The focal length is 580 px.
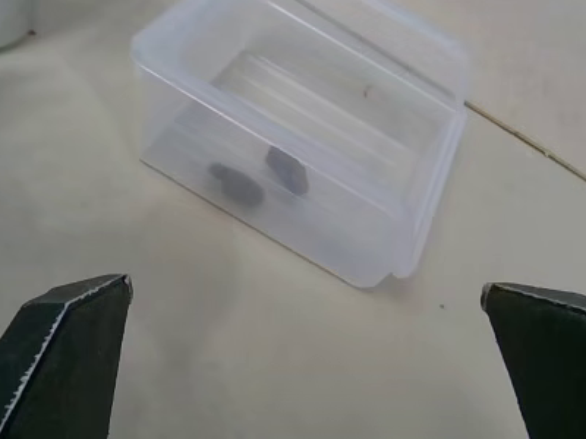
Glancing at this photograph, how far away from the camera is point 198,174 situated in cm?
19.9

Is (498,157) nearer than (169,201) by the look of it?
No

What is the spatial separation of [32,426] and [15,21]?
18.6cm

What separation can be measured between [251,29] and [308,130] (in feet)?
0.180

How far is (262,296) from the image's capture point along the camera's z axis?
0.608ft

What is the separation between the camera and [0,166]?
6.92 inches

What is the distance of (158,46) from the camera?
0.177 m

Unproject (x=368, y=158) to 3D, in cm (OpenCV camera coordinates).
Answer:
(3.1, -2.5, 24.5)

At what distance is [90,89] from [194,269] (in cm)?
8.4

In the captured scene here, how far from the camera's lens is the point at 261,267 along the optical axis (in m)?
0.192

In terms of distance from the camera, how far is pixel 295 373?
0.562 feet

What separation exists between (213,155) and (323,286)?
58 millimetres

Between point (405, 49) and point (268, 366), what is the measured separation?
0.512 ft

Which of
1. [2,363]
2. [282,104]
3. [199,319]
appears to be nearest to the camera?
[2,363]

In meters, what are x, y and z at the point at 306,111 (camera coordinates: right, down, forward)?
(0.006, -0.046, 0.248)

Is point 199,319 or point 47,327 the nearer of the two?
point 47,327

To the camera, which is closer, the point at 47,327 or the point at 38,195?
the point at 47,327

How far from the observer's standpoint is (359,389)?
175 mm

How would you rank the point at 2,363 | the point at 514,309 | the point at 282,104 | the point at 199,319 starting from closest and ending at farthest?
1. the point at 2,363
2. the point at 514,309
3. the point at 199,319
4. the point at 282,104

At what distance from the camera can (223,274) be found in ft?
0.607

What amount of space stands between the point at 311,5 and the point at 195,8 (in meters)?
0.074

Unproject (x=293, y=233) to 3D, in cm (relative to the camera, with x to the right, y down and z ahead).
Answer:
(0.0, 0.5, 20.2)

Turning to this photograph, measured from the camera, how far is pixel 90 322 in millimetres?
81
